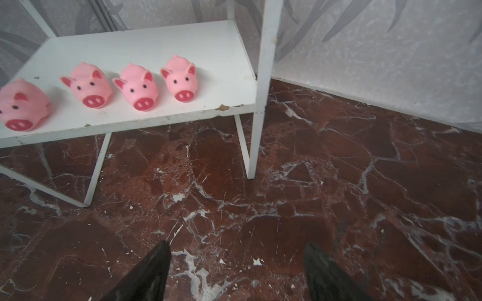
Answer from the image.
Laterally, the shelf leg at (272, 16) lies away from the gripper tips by 2.7 cm to the right.
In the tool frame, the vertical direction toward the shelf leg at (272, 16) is up.
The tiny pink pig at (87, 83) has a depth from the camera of 16.2 cm.
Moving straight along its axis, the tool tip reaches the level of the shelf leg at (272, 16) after 7.8 cm.
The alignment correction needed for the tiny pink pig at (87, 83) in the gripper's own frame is 13.8 cm to the left and 6.9 cm up.
